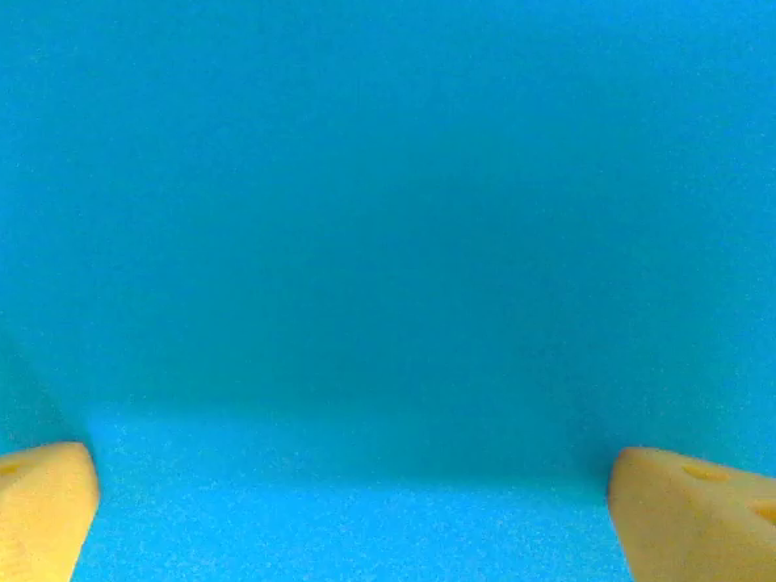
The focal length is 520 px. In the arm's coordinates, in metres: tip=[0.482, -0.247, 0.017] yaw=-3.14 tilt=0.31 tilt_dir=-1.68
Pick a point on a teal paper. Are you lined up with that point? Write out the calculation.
Teal paper: at (356, 226)
Where the gripper would land: (351, 471)
Offset right in the picture: about 0.000 m
Offset up in the picture: about 0.044 m
Picture right, in the arm's axes = (cos(yaw), sin(yaw)) = (cos(-3.14), sin(-3.14)) = (-1.000, -0.002)
Picture up, in the arm's axes = (-sin(yaw), cos(yaw)) = (0.002, -1.000)
Move = offset right * picture right + offset up * picture up = 0.000 * (-1.000, -0.002) + 0.044 * (0.002, -1.000) = (0.000, -0.044) m
Target = tip + move = (0.482, -0.247) + (0.000, -0.044) = (0.482, -0.291) m
Length of the move = sqrt(0.000^2 + (-0.044)^2) = 0.044 m
Lined up (within 0.02 m)? 0.044 >= 0.02, so no
